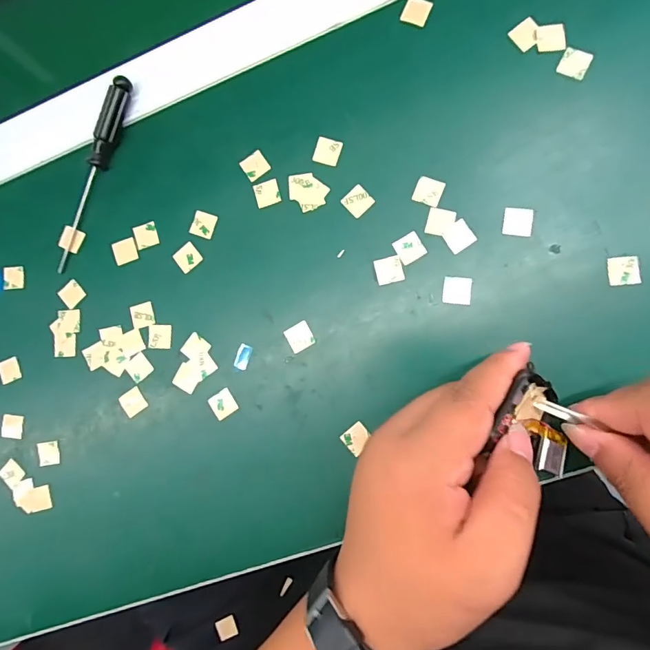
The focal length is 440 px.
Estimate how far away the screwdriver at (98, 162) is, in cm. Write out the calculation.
Edges: (119, 75), (63, 272)
True size across the view ≈ 13.4 cm
Size in the image = √((119 − 63)² + (272 − 75)²) = 205 px
Depth = focal length × true size / size in the image = 440 × 13.4 / 205 = 28.8 cm
